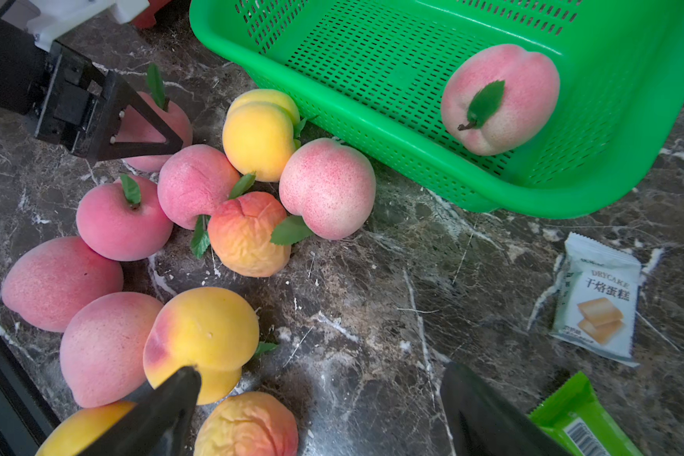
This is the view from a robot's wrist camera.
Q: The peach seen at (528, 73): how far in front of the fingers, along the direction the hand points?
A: About 15.5 centimeters
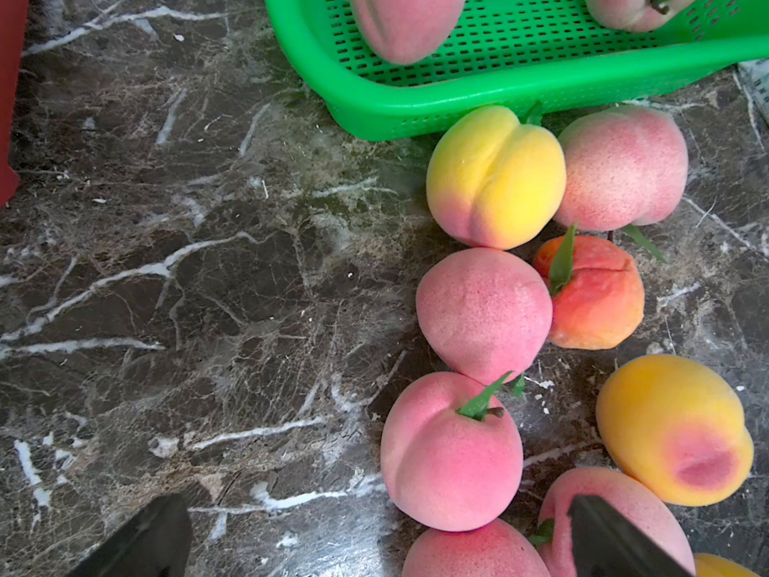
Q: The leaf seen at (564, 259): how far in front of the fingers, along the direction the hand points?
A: About 16.0 centimeters
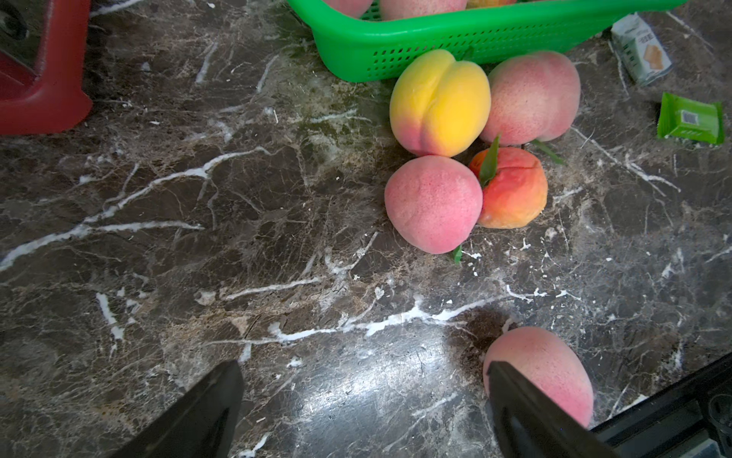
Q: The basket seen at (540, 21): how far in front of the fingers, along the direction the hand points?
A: About 16.9 centimeters
